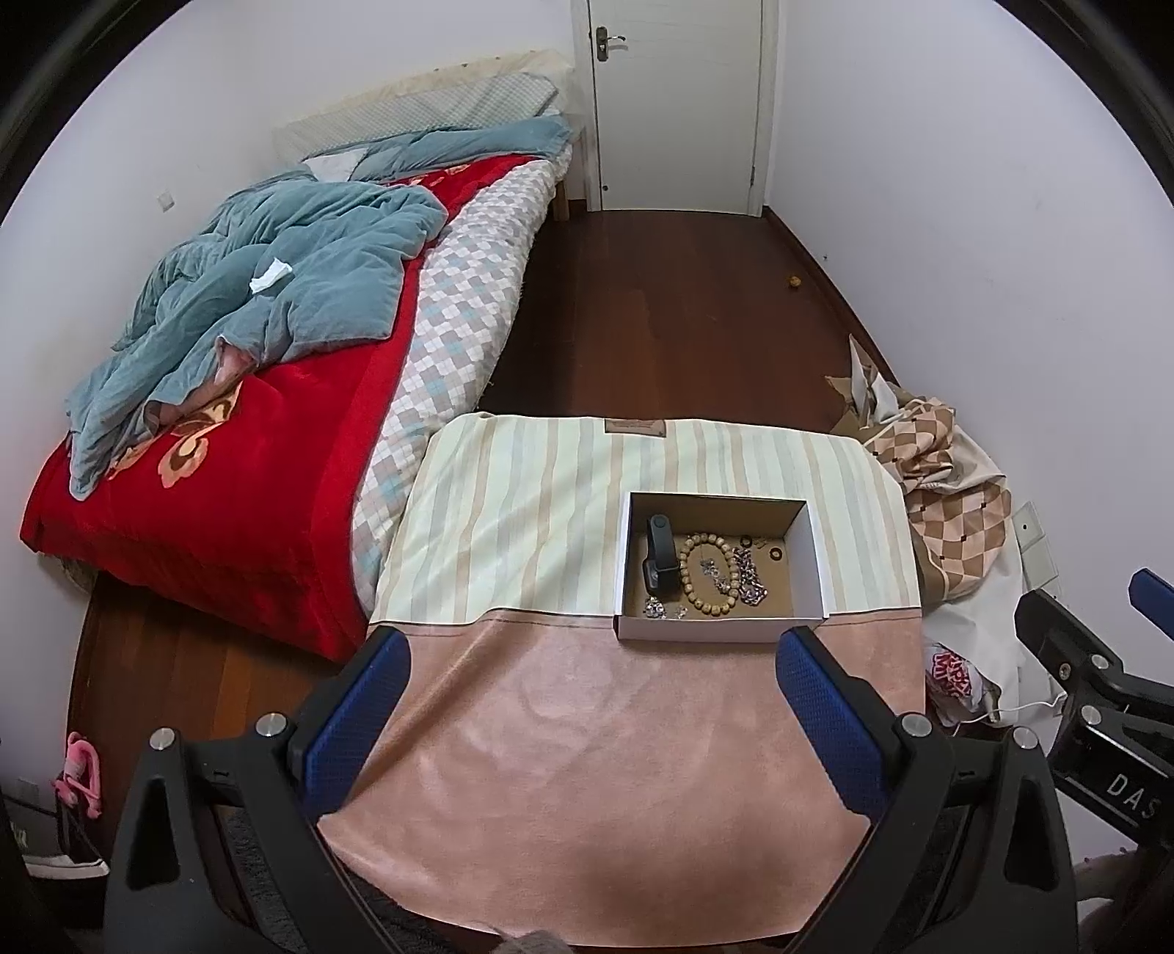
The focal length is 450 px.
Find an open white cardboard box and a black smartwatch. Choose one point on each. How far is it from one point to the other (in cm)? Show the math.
Open white cardboard box: at (715, 630), depth ≈ 36.2 cm
Black smartwatch: at (660, 555), depth ≈ 39.9 cm
Offset across the image ≈ 7.6 cm
Depth offset = 39.9 - 36.2 = 3.7 cm
Total distance = √(offset across the image² + depth offset²) = √(7.6² + 3.7²) = 8.5 cm
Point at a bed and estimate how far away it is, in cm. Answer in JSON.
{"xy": [242, 411], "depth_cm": 54.8}
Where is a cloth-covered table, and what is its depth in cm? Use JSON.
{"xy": [609, 770], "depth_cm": 33.8}
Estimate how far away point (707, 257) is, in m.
1.683
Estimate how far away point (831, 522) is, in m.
0.458
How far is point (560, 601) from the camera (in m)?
0.427
